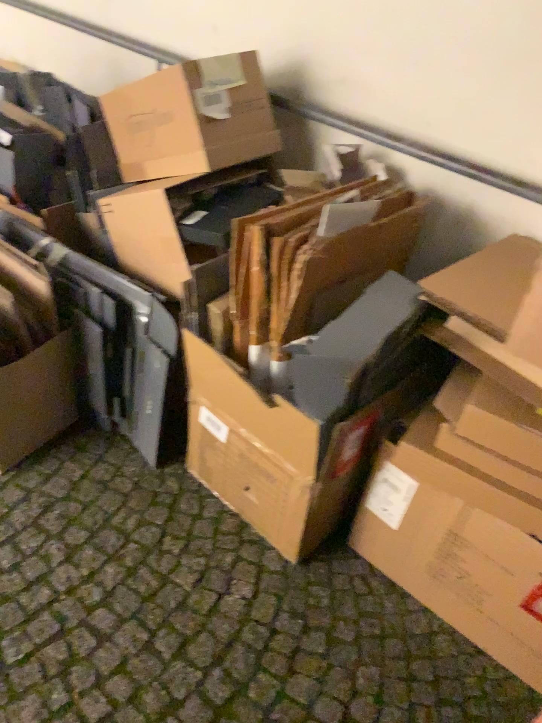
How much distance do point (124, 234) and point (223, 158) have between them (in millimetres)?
342

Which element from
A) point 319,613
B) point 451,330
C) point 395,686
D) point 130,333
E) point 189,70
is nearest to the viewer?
point 451,330

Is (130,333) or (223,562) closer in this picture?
(223,562)

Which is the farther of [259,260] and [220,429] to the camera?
[220,429]

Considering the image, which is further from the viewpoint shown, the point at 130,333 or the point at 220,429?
the point at 130,333

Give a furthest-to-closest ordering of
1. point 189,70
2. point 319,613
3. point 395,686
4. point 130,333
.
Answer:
1. point 189,70
2. point 130,333
3. point 319,613
4. point 395,686

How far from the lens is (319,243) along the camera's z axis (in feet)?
3.84

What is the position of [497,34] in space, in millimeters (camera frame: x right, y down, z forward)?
(490, -691, 1289)

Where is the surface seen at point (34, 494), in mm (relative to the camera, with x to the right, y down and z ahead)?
(-621, 369, 1570)

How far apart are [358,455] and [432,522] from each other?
217mm

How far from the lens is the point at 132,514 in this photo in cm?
155

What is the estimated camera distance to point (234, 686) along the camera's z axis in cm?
124

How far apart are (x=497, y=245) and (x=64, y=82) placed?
1.80 meters

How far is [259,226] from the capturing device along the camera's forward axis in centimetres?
124

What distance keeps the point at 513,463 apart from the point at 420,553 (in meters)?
0.42

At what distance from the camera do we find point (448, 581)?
4.43ft

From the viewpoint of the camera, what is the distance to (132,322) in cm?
154

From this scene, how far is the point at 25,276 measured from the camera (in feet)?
5.00

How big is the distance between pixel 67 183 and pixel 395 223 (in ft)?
3.19

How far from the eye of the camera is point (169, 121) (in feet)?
4.96

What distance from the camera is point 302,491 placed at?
1.36 metres

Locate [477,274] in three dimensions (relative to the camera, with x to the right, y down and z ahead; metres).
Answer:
(0.44, -0.17, 1.27)

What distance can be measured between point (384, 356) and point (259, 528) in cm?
62
